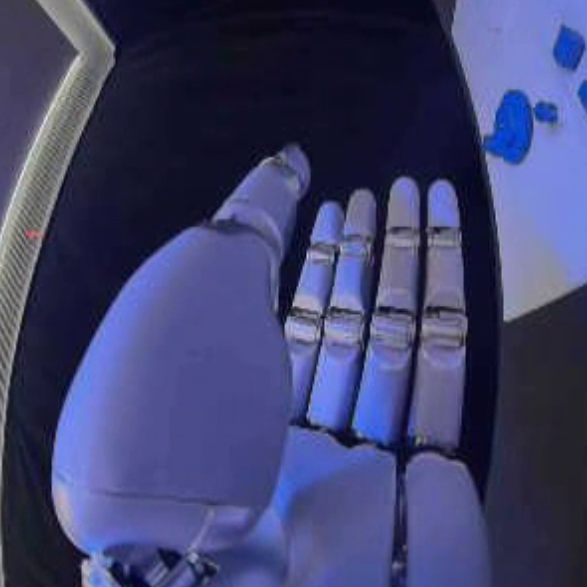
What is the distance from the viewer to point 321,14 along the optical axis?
0.765m

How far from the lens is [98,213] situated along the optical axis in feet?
2.834

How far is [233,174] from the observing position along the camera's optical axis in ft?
2.357

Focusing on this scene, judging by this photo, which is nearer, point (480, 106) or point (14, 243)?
point (480, 106)

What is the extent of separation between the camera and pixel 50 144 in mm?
955

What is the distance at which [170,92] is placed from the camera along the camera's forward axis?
0.898 meters

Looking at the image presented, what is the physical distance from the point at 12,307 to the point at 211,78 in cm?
127.2

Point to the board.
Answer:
[568, 207]

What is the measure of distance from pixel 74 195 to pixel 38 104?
57.2cm

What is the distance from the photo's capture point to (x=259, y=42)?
0.810 meters

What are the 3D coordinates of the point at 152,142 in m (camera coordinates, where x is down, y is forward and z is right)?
(-0.457, 0.854, -0.524)

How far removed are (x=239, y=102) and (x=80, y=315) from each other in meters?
0.839

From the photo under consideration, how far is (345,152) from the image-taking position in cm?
63.8

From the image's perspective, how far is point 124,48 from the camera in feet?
3.896

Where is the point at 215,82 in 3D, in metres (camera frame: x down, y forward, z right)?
(-0.614, 0.828, -0.266)

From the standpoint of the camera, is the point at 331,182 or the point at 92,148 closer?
the point at 331,182

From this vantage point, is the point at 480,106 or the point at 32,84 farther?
the point at 32,84

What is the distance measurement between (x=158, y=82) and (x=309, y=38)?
69.0cm
